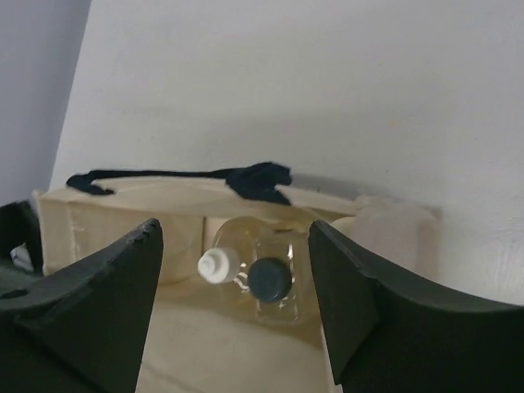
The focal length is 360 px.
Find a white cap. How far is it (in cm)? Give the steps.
Position in the image: (217, 264)
Opposite edges: (198, 265), (239, 265)
Size in pixels = 239 - 198 = 41 px
Real size ≈ 3.6 cm
Distance from the camera = focal length * real size / size in pixels = 360 * 3.6 / 41 = 31.6 cm
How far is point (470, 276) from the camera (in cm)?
36.0
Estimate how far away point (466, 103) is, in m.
0.382
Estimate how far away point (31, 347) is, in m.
0.056
